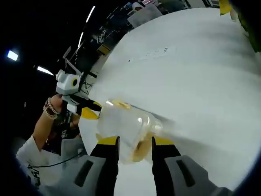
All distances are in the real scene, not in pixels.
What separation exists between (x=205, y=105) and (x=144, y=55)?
0.323m

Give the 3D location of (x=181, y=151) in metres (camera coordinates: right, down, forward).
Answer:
(0.099, 0.109, 0.133)

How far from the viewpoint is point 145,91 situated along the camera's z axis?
270 millimetres

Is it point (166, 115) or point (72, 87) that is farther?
point (72, 87)

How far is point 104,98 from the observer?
463mm

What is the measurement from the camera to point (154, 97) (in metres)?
0.240

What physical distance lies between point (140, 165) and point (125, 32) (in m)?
5.589

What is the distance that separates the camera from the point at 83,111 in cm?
19.8

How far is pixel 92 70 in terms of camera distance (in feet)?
15.818

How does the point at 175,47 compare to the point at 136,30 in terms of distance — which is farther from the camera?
the point at 136,30

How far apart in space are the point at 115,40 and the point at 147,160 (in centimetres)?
571.9

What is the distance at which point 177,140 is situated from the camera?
5.98 inches

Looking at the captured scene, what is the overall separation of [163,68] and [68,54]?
21.380ft

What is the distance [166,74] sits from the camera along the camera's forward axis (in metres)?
0.238

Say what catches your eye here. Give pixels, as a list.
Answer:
- container [124,125]

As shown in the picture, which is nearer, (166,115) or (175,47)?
(166,115)

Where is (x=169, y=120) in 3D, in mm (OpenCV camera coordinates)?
(81, 48, 185)

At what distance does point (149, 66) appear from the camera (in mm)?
304
